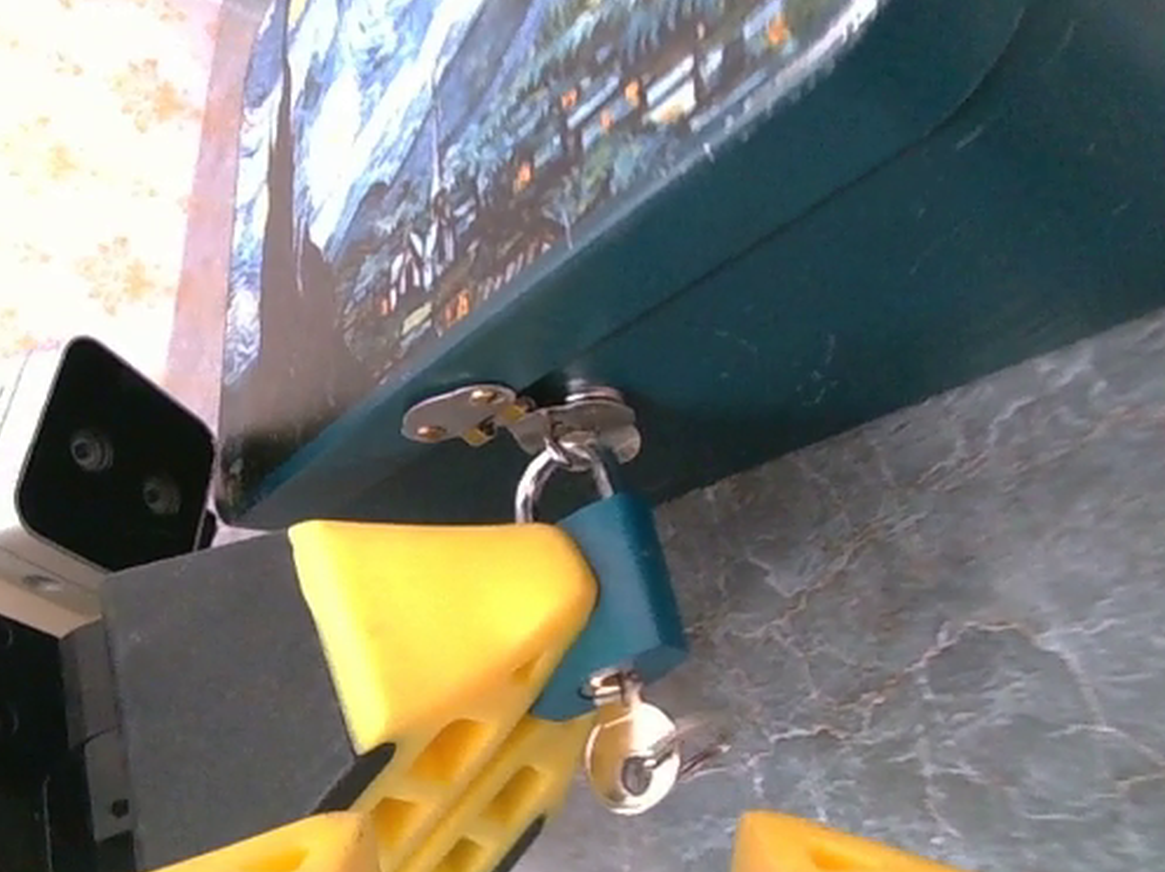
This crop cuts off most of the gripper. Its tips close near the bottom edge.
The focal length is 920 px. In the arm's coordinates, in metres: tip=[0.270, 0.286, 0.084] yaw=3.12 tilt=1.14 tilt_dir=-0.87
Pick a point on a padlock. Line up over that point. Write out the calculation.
Padlock: pixel (617, 584)
Where the gripper would land: (951, 834)
Error right in the image: about -0.016 m
Error up in the image: about 0.034 m
Image right, in the arm's axes = (cos(yaw), sin(yaw)) = (cos(3.12), sin(3.12)) = (-1.000, 0.022)
Image up, in the arm's axes = (-sin(yaw), cos(yaw)) = (-0.022, -1.000)
Move = error right * image right + error up * image up = -0.016 * (-1.000, 0.022) + 0.034 * (-0.022, -1.000) = (0.015, -0.034) m
Target = tip + move = (0.270, 0.286) + (0.015, -0.034) = (0.285, 0.252) m
Distance to move = sqrt(0.015^2 + (-0.034)^2) = 0.037 m
Lined up to begin with (within 0.02 m)? 0.037 >= 0.02, so no
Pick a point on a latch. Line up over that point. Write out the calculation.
Latch: pixel (469, 413)
Where the gripper would land: (951, 834)
Error right in the image: about -0.025 m
Error up in the image: about 0.057 m
Image right, in the arm's axes = (cos(yaw), sin(yaw)) = (cos(3.12), sin(3.12)) = (-1.000, 0.022)
Image up, in the arm's axes = (-sin(yaw), cos(yaw)) = (-0.022, -1.000)
Move = error right * image right + error up * image up = -0.025 * (-1.000, 0.022) + 0.057 * (-0.022, -1.000) = (0.024, -0.058) m
Target = tip + move = (0.270, 0.286) + (0.024, -0.058) = (0.294, 0.228) m
Distance to move = sqrt(0.024^2 + (-0.058)^2) = 0.063 m
Lined up to begin with (within 0.02 m)? 0.063 >= 0.02, so no
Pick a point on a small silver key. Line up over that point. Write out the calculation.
Small silver key: pixel (629, 753)
Where the gripper would land: (951, 834)
Error right in the image: about -0.019 m
Error up in the image: about 0.012 m
Image right, in the arm's axes = (cos(yaw), sin(yaw)) = (cos(3.12), sin(3.12)) = (-1.000, 0.022)
Image up, in the arm's axes = (-sin(yaw), cos(yaw)) = (-0.022, -1.000)
Move = error right * image right + error up * image up = -0.019 * (-1.000, 0.022) + 0.012 * (-0.022, -1.000) = (0.019, -0.012) m
Target = tip + move = (0.270, 0.286) + (0.019, -0.012) = (0.289, 0.274) m
Distance to move = sqrt(0.019^2 + (-0.012)^2) = 0.022 m
Lined up to begin with (within 0.02 m)? 0.022 >= 0.02, so no
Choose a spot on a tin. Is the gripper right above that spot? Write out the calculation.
Tin: pixel (779, 214)
Where the gripper would land: (951, 834)
Error right in the image: about 0.029 m (measured in the arm's xy plane; from this camera angle, the point appears left of the landing spot)
Error up in the image: about 0.062 m
Image right, in the arm's axes = (cos(yaw), sin(yaw)) = (cos(3.12), sin(3.12)) = (-1.000, 0.022)
Image up, in the arm's axes = (-sin(yaw), cos(yaw)) = (-0.022, -1.000)
Move = error right * image right + error up * image up = 0.029 * (-1.000, 0.022) + 0.062 * (-0.022, -1.000) = (-0.030, -0.061) m
Target = tip + move = (0.270, 0.286) + (-0.030, -0.061) = (0.240, 0.225) m
Distance to move = sqrt((-0.030)^2 + (-0.061)^2) = 0.068 m
Lined up (within 0.02 m)? 0.068 >= 0.02, so no
